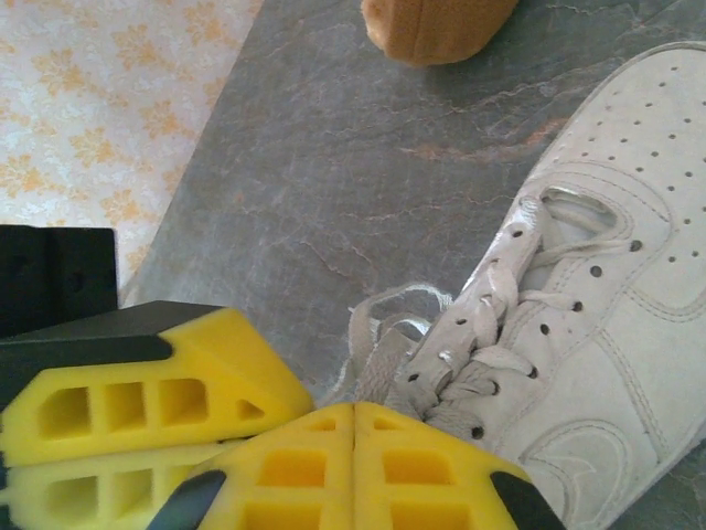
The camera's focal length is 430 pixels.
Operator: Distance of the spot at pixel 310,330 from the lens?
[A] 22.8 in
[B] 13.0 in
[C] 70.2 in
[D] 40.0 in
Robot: B
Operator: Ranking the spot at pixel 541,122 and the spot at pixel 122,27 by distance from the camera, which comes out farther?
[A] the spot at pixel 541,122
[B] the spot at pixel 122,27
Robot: B
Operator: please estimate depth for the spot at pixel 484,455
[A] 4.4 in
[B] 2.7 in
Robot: B
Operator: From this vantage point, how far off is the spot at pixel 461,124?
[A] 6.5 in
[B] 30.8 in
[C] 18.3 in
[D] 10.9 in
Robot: D
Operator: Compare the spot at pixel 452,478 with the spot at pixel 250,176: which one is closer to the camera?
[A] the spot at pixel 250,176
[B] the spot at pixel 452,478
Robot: B
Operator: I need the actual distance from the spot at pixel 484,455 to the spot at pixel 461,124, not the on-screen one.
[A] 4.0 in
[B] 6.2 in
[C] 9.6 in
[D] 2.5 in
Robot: C
